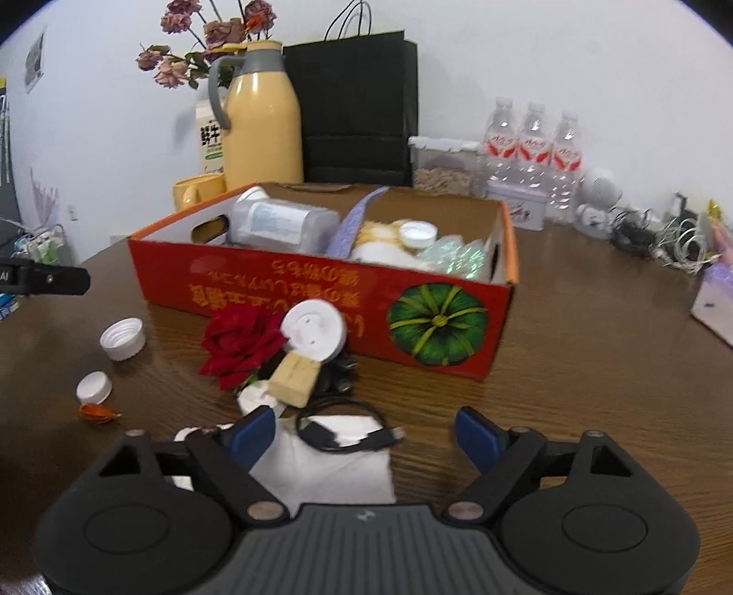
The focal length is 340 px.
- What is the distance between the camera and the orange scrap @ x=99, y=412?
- 163 mm
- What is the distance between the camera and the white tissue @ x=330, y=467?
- 149 mm
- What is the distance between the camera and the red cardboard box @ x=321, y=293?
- 210 mm
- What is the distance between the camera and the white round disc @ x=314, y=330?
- 201 mm
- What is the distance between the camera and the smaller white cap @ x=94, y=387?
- 181 mm
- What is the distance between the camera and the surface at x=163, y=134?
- 759 mm
